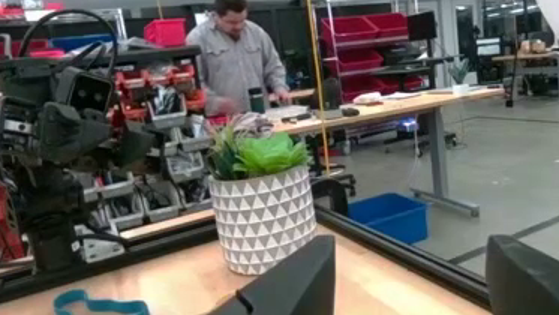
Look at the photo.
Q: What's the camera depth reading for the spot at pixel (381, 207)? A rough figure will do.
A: Roughly 2.8 m.
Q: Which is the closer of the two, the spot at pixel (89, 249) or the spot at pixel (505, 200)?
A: The spot at pixel (89, 249) is closest.
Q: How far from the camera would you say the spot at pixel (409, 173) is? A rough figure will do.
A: Looks like 3.8 m.
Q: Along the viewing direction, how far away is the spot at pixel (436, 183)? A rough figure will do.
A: Roughly 3.1 m.
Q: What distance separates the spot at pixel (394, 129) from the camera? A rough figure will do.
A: 4.5 m.
